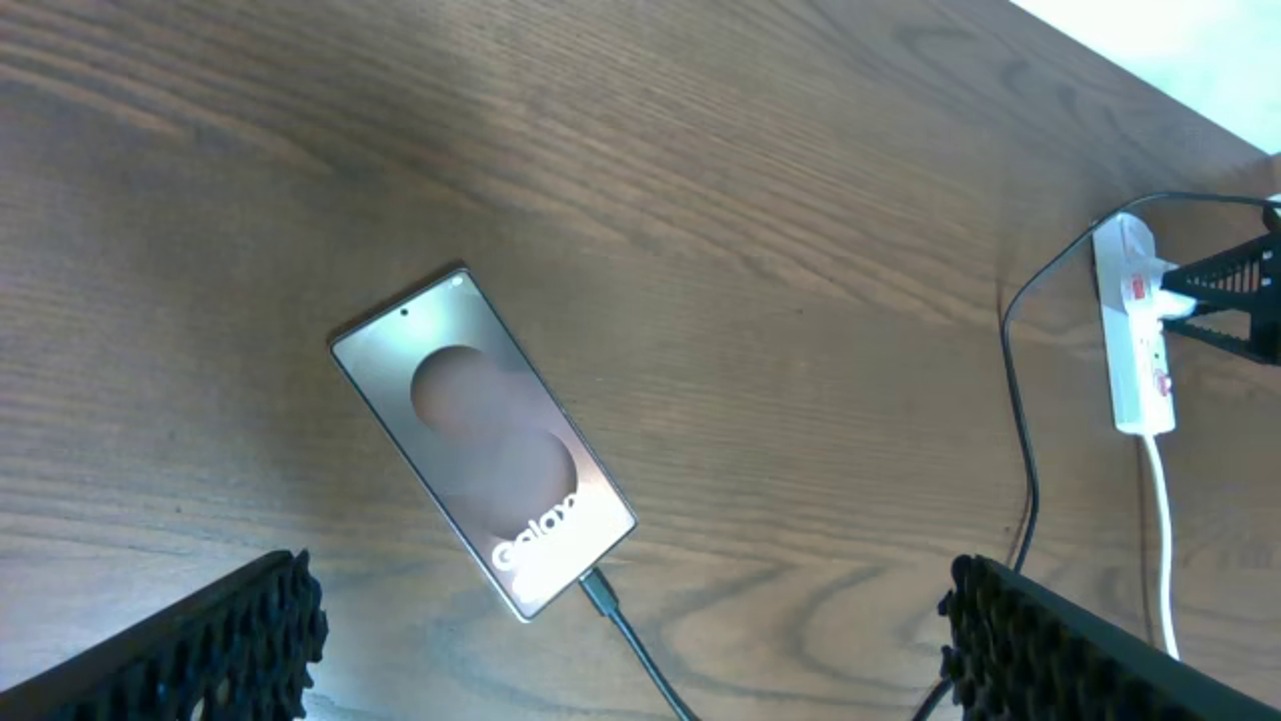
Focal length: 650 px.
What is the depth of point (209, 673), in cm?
7.3
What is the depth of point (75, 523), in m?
0.250
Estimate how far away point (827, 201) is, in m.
0.467
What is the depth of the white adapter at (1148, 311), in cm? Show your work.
Actual size ≈ 20.1 cm
Endpoints: (1137, 218), (1164, 431)
Size in pixels = √((1164 - 1137)² + (431 - 218)²) = 215 px
Distance from the camera = focal length · actual size / size in pixels = 650 · 20.1 / 215 = 60.8 cm
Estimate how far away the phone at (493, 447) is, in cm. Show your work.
Actual size ≈ 16.4 cm
Endpoints: (392, 303), (582, 573)
Size in pixels = √((582 - 392)² + (573 - 303)²) = 330 px
Distance from the camera = focal length · actual size / size in pixels = 650 · 16.4 / 330 = 32.3 cm
